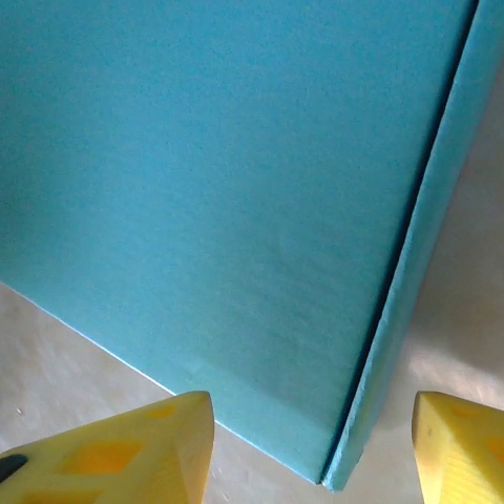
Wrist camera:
1. Is the teal box at 213,181 on the left or right of the gripper as seen in the photo? Reply in plain English.
To reach the teal box at 213,181, the hand has to go left.
2. How far is the teal box at 213,181 beyond where the jaws currently end, along the gripper axis, in millimetres? Reply in plain English.
Along the tool axis, the teal box at 213,181 sits beyond the tool tip by 45 mm.
